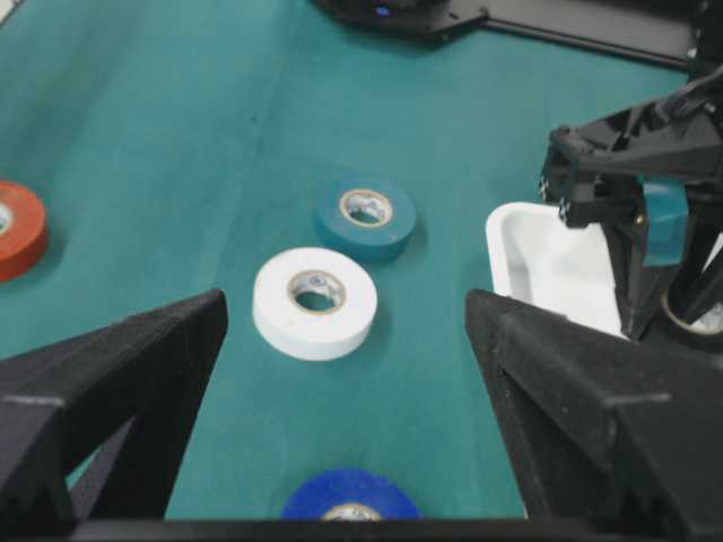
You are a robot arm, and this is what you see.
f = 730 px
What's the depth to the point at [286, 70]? ~61.7 cm
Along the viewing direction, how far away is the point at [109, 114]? ~54.2 cm
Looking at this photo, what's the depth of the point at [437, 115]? ~61.1 cm
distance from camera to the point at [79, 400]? ~9.1 cm
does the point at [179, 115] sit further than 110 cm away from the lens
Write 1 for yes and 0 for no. 0
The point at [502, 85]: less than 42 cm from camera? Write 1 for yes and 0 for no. 0
